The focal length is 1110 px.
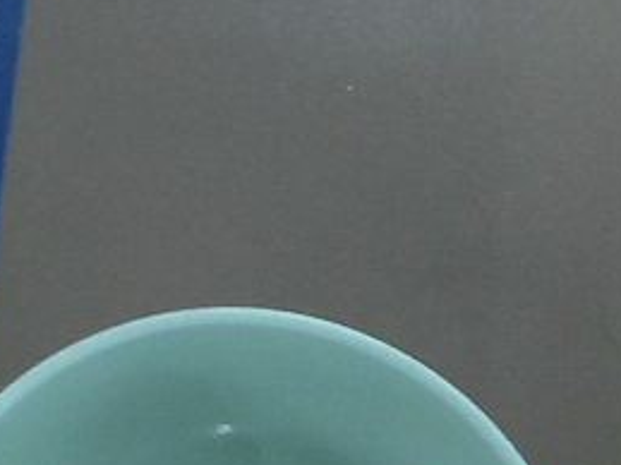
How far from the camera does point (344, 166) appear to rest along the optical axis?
0.277m

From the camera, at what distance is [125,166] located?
274 millimetres

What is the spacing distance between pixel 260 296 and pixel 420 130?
0.057 metres

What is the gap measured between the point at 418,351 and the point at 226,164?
66 mm

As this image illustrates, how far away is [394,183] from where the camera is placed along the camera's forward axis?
0.911ft

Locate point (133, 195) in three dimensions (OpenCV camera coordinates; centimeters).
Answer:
(-4.4, -0.9, 27.3)

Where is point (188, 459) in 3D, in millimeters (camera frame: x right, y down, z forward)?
(-27, 50, 244)

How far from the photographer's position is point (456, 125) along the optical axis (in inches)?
11.02

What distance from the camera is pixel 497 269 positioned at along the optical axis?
0.909ft

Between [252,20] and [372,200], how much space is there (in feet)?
0.179

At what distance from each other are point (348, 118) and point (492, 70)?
0.037 meters

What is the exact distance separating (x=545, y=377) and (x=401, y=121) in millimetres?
71

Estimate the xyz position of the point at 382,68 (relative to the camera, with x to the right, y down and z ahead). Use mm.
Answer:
(18, -41, 280)

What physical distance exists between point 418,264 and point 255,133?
5.2 cm

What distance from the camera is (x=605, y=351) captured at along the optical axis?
0.277 m

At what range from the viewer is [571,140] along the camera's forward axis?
28.1 cm

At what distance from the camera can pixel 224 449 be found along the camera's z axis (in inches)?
9.68

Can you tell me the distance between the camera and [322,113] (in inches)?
10.95
